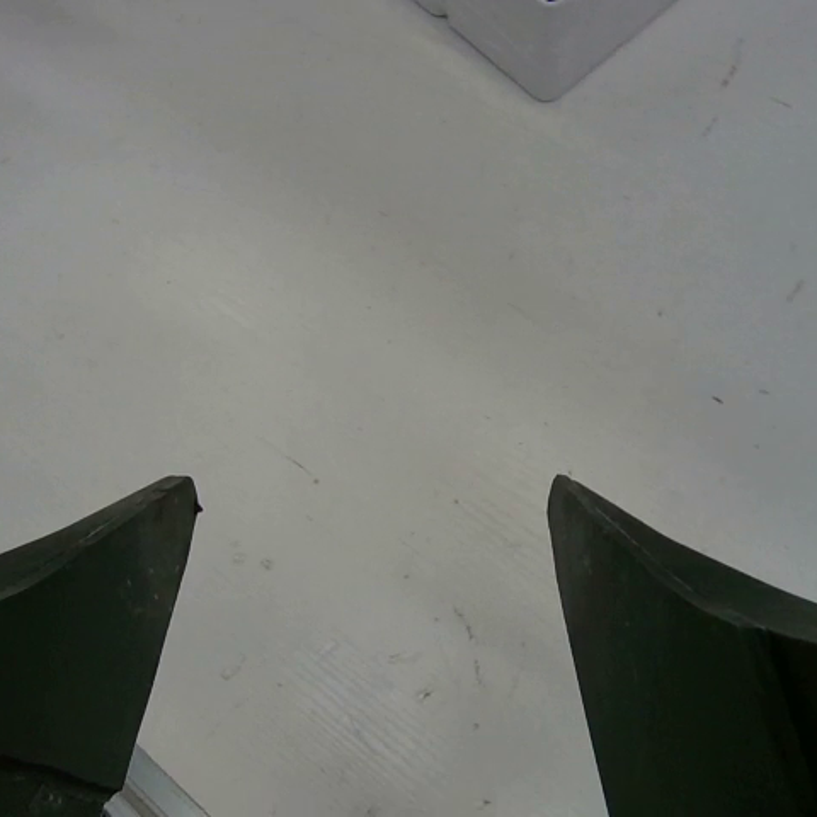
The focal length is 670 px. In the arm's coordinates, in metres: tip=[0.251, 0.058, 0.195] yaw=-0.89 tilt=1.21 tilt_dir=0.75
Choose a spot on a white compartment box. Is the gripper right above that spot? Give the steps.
White compartment box: at (547, 43)
Going straight down, the gripper lands at: (447, 569)
Error right in the image ≈ 0.060 m
Error up in the image ≈ 0.257 m
Image right, in the arm's axes = (cos(yaw), sin(yaw)) = (cos(-0.89), sin(-0.89)) = (0.629, -0.777)
Image up, in the arm's axes = (-sin(yaw), cos(yaw)) = (0.777, 0.629)
Move = error right × image right + error up × image up = 0.060 × (0.629, -0.777) + 0.257 × (0.777, 0.629) = (0.237, 0.115) m
Target = tip + move = (0.251, 0.058) + (0.237, 0.115) = (0.488, 0.173) m
Distance to move = √(0.237² + 0.115²) = 0.263 m
Lined up (within 0.02 m)? 0.263 ≥ 0.02, so no
